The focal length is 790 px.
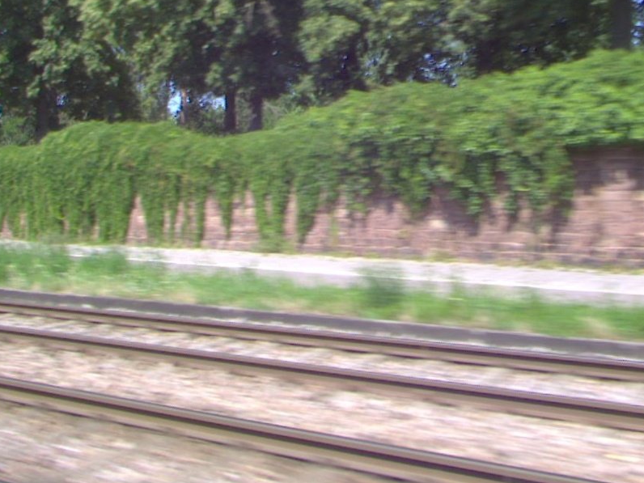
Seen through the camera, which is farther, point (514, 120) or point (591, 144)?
point (514, 120)

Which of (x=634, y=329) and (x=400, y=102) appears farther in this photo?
(x=400, y=102)

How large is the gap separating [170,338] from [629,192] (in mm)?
7687

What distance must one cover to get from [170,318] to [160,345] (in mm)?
994

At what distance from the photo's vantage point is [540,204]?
13473 mm

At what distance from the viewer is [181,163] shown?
63.5 feet

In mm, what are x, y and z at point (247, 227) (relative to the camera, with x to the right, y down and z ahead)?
(-1677, -310, 18326)

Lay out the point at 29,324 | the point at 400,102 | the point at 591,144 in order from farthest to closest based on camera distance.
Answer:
the point at 400,102 → the point at 591,144 → the point at 29,324

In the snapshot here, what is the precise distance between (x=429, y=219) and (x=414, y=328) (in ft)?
22.0

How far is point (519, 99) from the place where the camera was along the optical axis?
44.4 feet

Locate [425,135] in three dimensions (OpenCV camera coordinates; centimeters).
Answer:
(191, -189, 1455)

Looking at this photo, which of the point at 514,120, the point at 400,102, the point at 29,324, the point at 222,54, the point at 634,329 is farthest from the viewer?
the point at 222,54

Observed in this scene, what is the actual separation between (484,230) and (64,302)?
23.8 feet

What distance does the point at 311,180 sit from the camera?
16.7 meters

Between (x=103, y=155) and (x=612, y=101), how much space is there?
13.7 metres

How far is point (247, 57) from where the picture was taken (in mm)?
21742

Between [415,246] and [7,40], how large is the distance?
2137 cm

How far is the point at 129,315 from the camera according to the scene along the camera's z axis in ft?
33.1

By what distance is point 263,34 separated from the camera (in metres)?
21.3

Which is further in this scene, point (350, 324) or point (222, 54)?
point (222, 54)

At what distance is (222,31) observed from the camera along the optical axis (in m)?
22.2

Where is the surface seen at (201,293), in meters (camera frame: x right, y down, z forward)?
(-1.60, 0.67, 10.86)

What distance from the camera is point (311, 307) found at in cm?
970
